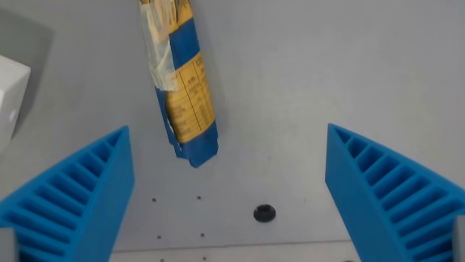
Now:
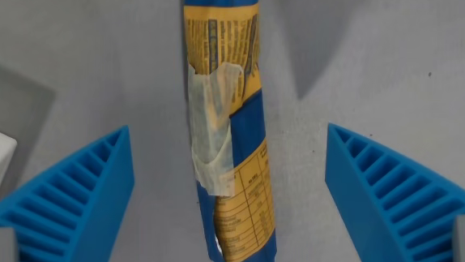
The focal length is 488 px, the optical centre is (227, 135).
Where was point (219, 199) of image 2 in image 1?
[168, 93]
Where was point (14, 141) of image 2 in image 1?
[29, 68]
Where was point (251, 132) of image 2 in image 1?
[186, 46]
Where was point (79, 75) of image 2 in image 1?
[69, 18]
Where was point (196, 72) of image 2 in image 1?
[142, 4]
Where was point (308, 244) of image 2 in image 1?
[245, 136]
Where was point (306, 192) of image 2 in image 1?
[238, 95]
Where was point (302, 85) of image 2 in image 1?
[223, 14]
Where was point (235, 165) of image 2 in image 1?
[176, 69]
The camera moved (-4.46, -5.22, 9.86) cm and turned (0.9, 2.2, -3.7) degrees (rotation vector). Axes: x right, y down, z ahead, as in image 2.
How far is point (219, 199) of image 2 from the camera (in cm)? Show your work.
In image 1: (168, 93)
Lens distortion: small
Without the rotation = (168, 93) rotated by (-0.9, -2.2, 3.7) degrees = (152, 96)
Parallax in y = 96 - 199 = -103 px
Pixels from centre = 96 - 135 = -39 px
Depth = (focal length * move down - pixels from centre * move ahead) / parallax = (488 * (-5.22) - (-39) * 9.86) / (-103) = (-2547.36 - (-384.54)) / (-103) = -2162.82 / (-103) = 21.0 cm
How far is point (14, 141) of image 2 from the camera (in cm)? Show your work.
In image 1: (29, 68)
Lens distortion: small
Without the rotation = (29, 68) rotated by (-0.9, -2.2, 3.7) degrees = (12, 61)
Parallax in y = 61 - 141 = -80 px
Pixels from centre = 61 - 135 = -74 px
Depth = (focal length * move down - pixels from centre * move ahead) / parallax = (488 * (-5.22) - (-74) * 9.86) / (-80) = (-2547.36 - (-729.64)) / (-80) = -1817.72 / (-80) = 22.7 cm
